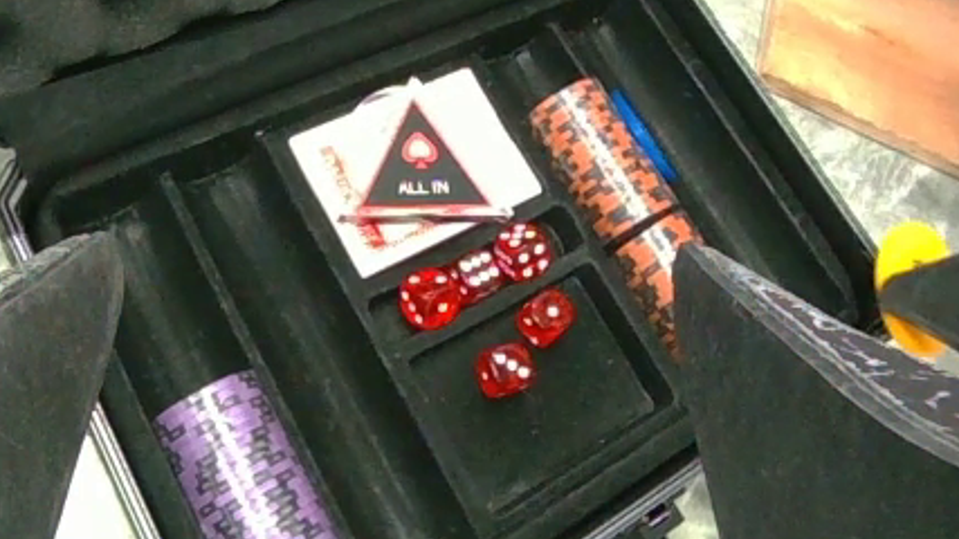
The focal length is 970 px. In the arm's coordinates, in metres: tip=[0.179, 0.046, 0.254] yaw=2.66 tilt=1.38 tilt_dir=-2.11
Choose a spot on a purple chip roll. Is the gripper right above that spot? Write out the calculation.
Purple chip roll: pixel (245, 483)
Where the gripper would land: (237, 471)
Gap right in the image ≈ 0.003 m
Gap up in the image ≈ -0.004 m
Image right, in the arm's axes = (cos(yaw), sin(yaw)) = (cos(2.66), sin(2.66)) = (-0.886, 0.463)
Image up, in the arm's axes = (-sin(yaw), cos(yaw)) = (-0.463, -0.886)
Move = gap right × image right + gap up × image up = 0.003 × (-0.886, 0.463) + (-0.004) × (-0.463, -0.886) = (-0.001, 0.005) m
Target = tip + move = (0.179, 0.046) + (-0.001, 0.005) = (0.178, 0.051) m
Distance to move = √((-0.001)² + 0.005²) = 0.005 m
Lined up (within 0.02 m)? 0.005 < 0.02, so yes
